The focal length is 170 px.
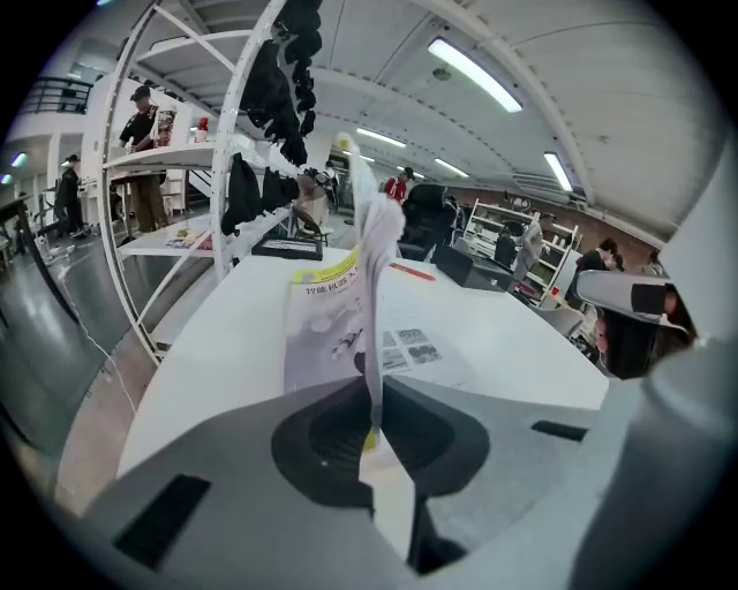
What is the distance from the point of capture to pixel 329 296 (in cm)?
22.6

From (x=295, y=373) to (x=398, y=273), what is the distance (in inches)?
13.06

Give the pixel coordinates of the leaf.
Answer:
(371, 266)

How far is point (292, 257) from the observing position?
1.146 feet

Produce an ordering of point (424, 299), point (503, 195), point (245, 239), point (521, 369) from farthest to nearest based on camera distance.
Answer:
point (503, 195), point (245, 239), point (424, 299), point (521, 369)

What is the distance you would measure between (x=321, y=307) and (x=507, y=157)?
475.7 centimetres

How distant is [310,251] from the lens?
1.214 feet

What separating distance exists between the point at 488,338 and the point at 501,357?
0.147ft

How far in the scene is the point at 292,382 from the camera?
0.393 ft

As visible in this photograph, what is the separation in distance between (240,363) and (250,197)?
0.554m

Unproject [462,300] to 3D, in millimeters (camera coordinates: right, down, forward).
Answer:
(205, 20, 366)

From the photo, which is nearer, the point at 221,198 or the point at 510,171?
the point at 221,198

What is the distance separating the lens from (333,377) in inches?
5.17

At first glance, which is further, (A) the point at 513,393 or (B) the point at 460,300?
(B) the point at 460,300

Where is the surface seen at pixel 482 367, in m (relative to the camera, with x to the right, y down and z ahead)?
(0.134, 0.092, 0.181)

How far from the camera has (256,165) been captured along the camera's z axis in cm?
58.7

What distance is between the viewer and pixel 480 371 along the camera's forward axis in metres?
0.173

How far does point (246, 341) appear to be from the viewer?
0.145 metres
